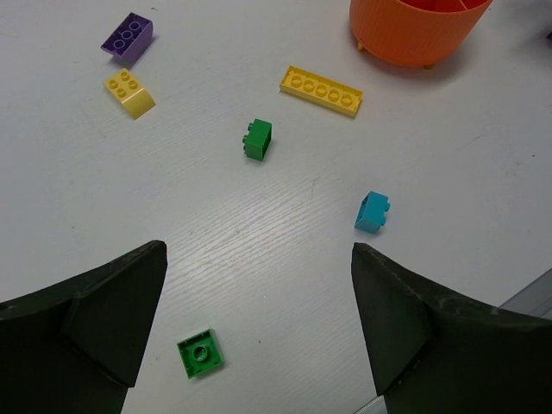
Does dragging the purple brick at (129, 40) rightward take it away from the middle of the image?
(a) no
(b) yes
a
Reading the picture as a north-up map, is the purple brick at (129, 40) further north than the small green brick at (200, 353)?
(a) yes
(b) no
a
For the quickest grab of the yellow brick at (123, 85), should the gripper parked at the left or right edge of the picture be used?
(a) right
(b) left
b
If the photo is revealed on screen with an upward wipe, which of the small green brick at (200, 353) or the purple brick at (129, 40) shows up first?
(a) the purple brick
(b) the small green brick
b
